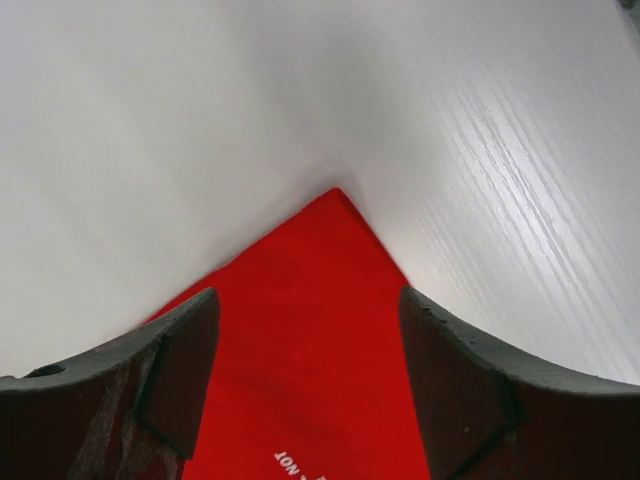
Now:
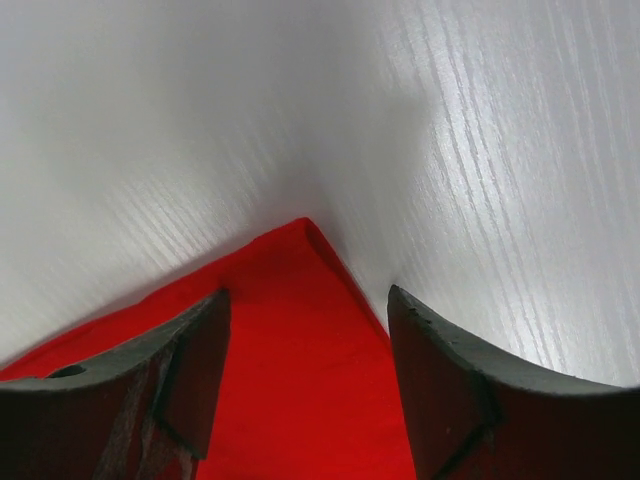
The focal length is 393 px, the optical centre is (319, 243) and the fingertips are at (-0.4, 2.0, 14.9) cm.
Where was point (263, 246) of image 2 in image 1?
[310, 212]
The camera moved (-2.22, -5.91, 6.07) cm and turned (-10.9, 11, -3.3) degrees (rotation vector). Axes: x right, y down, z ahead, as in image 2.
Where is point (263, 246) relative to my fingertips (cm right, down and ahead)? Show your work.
Same point in image 1: (310, 212)
Lens distortion: small
Without the rotation = (310, 212) rotated by (10.9, -11, 3.3) degrees = (236, 130)
Shift in y = 130 - 246 = -116 px
Pixels from centre = 130 - 243 = -113 px
Depth = (focal length × move down - pixels from centre × move ahead) / shift = (393 × (-5.91) - (-113) × 6.07) / (-116) = (-2322.63 - (-685.91)) / (-116) = -1636.72 / (-116) = 14.1 cm
Right of the camera = (x - centre x) × depth / focal length = (263 - 319) × 14.1 / 393 = -2.0 cm
Down from the camera = (y - centre y) × depth / focal length = (246 - 243) × 14.1 / 393 = 0.1 cm
Offset = (right, down, depth) - fingertips = (-2.0, 0.1, 14.1) - (-0.4, 2.0, 14.9) = (-1.6, -1.9, -0.8) cm
Between the fingers? no
